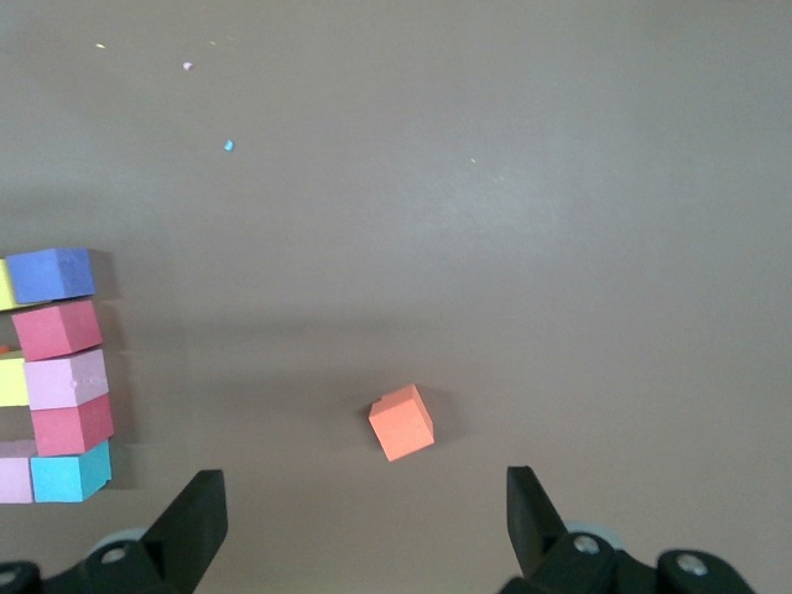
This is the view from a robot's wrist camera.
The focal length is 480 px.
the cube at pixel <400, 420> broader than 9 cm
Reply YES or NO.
NO.

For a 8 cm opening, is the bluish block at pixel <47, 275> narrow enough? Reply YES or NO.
YES.

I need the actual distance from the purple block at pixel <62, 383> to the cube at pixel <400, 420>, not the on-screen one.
Around 41.1 cm.

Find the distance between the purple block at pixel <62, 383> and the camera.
Around 57.4 cm.

